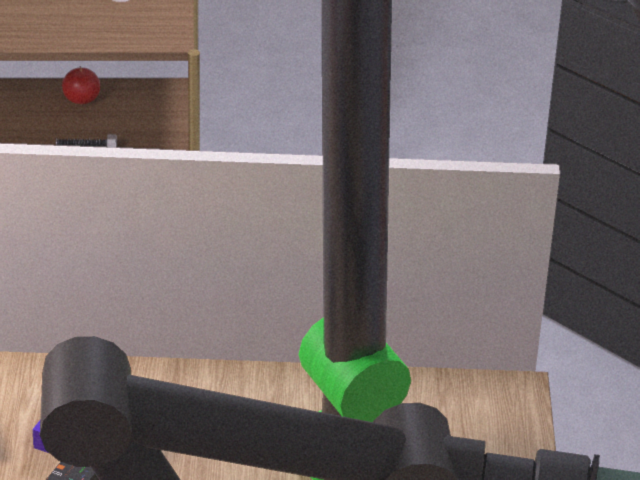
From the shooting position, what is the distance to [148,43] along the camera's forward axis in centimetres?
347.7

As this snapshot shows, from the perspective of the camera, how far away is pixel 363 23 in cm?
208.4

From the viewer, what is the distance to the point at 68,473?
240.0 cm

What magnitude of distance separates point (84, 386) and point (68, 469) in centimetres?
40.8

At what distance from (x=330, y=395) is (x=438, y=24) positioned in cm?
267.9

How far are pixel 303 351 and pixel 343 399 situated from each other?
0.295ft

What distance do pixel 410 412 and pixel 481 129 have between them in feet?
7.98

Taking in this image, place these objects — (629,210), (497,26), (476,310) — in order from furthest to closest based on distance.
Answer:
(497,26) → (629,210) → (476,310)

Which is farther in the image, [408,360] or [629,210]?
[629,210]

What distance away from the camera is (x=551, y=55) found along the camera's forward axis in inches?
191.40

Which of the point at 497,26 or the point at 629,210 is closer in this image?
the point at 629,210

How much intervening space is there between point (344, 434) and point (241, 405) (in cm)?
11.6

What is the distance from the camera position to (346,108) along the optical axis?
2.15 m

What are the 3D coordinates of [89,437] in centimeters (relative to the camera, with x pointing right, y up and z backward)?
(-21.9, -18.7, -203.3)

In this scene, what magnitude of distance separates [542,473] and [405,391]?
0.827ft

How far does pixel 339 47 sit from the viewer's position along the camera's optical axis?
210.7 centimetres

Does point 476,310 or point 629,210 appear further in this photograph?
point 629,210

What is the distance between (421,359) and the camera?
9.374ft

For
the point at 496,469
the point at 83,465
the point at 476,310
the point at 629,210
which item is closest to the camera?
the point at 83,465

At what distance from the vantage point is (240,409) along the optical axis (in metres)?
2.11

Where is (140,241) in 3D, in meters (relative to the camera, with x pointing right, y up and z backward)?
(-0.230, -0.002, -2.747)

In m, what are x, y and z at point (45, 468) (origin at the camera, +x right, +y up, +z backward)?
(-0.315, -0.262, -2.459)

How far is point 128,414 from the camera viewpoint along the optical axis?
203.6 cm
